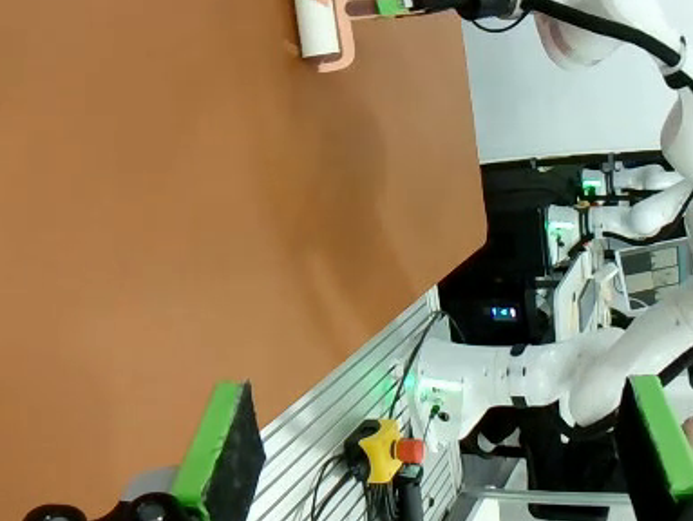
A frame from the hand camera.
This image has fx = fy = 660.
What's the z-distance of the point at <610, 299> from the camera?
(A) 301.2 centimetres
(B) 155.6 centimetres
(A) 301.2 centimetres
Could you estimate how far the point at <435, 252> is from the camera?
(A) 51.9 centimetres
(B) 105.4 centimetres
(B) 105.4 centimetres
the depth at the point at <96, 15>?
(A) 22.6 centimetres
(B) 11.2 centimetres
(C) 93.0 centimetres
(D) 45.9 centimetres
(D) 45.9 centimetres
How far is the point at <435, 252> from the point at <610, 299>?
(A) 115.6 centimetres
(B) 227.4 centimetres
(B) 227.4 centimetres
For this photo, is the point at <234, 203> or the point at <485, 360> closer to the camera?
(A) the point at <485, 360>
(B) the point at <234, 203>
(B) the point at <234, 203>
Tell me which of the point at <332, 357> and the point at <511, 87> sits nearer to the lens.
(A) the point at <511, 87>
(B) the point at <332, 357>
(B) the point at <332, 357>
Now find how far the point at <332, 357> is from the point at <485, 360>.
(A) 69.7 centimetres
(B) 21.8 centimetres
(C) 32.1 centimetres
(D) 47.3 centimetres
(D) 47.3 centimetres
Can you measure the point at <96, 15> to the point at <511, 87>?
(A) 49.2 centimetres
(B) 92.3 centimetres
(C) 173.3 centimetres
(C) 173.3 centimetres
